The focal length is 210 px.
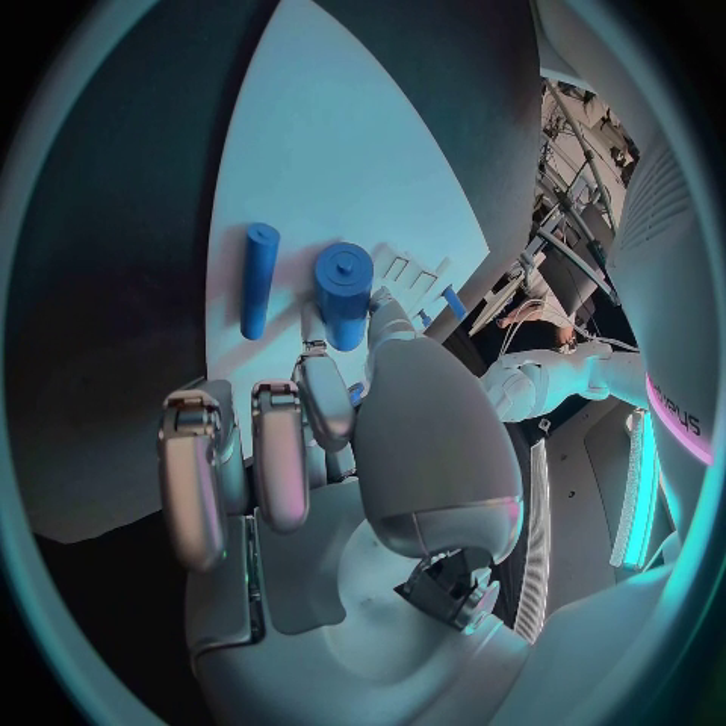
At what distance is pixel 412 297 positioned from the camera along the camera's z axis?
18.9 cm

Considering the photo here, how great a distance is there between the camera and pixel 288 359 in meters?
0.173

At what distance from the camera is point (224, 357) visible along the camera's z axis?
12.1 cm

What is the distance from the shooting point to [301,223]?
0.091 meters

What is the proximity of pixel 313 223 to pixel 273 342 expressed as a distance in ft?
0.257

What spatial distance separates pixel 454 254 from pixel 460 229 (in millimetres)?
37

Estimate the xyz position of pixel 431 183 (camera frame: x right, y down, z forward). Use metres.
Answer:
(0.053, -0.102, 0.119)

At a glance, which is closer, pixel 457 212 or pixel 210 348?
pixel 210 348

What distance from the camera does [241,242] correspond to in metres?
0.078

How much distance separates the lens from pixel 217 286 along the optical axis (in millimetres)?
85

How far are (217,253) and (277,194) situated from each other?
0.112 ft

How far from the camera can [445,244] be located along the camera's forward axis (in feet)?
0.624

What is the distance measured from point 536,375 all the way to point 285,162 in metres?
0.464

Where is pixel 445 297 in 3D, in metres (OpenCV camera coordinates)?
(0.128, -0.076, 0.275)

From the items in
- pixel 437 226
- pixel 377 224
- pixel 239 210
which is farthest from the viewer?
pixel 437 226

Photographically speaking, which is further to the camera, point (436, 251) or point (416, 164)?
point (436, 251)

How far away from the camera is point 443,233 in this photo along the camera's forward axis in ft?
0.575

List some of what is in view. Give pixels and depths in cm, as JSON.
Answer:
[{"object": "blue cylinder", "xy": [259, 279], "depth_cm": 8.4}, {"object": "blue stepped peg", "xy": [344, 289], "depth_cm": 10.5}]
